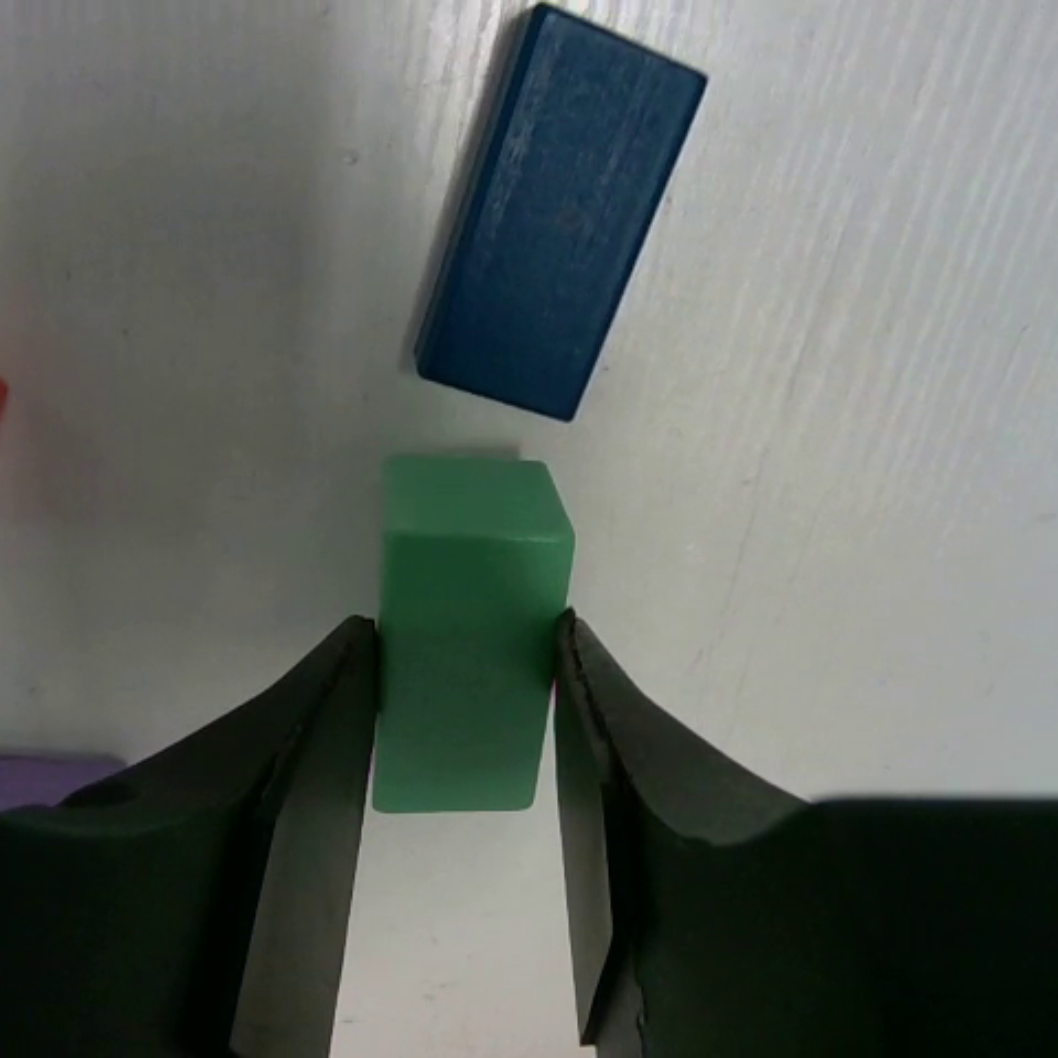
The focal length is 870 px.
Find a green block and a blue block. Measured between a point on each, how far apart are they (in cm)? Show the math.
Green block: at (481, 541), depth ≈ 13.0 cm
Blue block: at (594, 115), depth ≈ 13.3 cm
Difference across the image ≈ 6.8 cm
Depth difference = 13.3 - 13.0 = 0.3 cm
Straight-line distance = √(difference across the image² + depth difference²) = √(6.8² + 0.3²) = 6.8 cm
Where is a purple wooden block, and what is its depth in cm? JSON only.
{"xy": [9, 781], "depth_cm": 17.9}
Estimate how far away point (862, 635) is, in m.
0.203
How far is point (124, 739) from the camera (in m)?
0.187
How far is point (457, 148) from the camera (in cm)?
14.5
